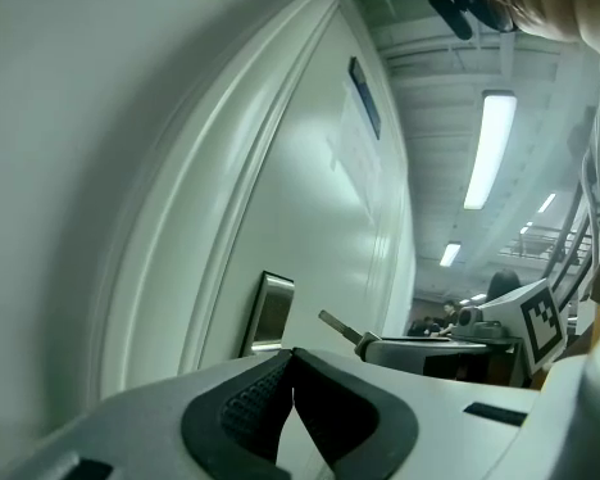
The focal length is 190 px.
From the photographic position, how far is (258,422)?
0.200 feet

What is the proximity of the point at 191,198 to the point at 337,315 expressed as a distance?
44.7cm

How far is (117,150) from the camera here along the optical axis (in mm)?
107

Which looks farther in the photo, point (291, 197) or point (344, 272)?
point (344, 272)

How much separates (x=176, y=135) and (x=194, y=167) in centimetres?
3.0

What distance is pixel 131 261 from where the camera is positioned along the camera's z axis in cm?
10.5

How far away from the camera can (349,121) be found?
0.455m

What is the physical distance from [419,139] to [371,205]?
1385 millimetres

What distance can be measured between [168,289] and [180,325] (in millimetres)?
43

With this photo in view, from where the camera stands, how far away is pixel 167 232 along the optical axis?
0.131 metres

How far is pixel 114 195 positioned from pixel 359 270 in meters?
0.589

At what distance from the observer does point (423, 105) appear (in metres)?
1.193

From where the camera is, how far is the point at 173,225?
135 millimetres

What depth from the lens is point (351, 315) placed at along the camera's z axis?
572 millimetres

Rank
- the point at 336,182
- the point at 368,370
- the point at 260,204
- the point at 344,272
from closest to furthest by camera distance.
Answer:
the point at 368,370
the point at 260,204
the point at 336,182
the point at 344,272

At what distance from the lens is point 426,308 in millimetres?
4039

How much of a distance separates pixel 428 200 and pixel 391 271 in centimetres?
170.9

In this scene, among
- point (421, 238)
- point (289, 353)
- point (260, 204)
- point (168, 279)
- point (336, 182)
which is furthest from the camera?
point (421, 238)

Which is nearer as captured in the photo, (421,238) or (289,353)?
(289,353)

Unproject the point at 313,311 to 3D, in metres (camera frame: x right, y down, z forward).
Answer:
(0.029, 0.144, 0.376)

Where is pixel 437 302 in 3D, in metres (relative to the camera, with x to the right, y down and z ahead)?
(3.265, 1.404, 3.944)

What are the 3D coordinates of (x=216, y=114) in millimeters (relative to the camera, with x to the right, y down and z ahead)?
(-74, -115, 151)

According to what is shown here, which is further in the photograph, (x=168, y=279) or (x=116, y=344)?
(x=168, y=279)
